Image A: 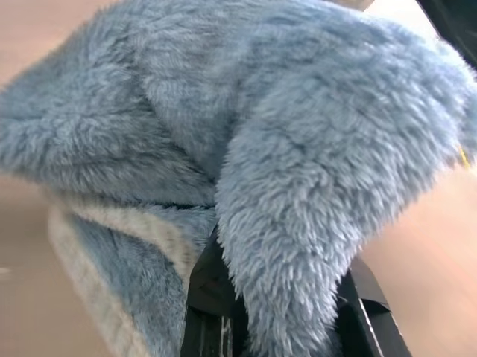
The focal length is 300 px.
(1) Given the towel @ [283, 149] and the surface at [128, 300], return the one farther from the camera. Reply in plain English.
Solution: The more distant is the surface at [128, 300].
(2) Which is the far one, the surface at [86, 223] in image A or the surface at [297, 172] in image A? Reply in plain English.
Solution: The surface at [86, 223] in image A is farther.
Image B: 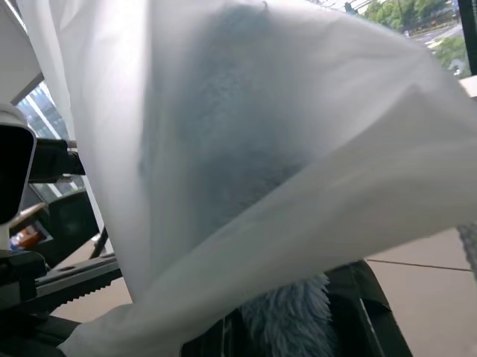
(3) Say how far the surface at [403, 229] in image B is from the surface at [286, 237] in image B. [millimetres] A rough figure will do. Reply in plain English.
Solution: Around 25mm.
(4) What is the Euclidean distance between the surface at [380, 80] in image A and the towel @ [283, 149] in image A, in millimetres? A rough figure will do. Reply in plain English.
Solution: Roughly 21mm.
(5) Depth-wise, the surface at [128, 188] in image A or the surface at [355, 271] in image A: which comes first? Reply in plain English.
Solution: The surface at [355, 271] in image A is closest.
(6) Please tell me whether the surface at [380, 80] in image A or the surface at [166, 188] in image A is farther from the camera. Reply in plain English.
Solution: The surface at [166, 188] in image A is the more distant one.
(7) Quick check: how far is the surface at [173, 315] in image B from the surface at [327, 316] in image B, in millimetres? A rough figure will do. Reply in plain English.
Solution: I get 35mm.
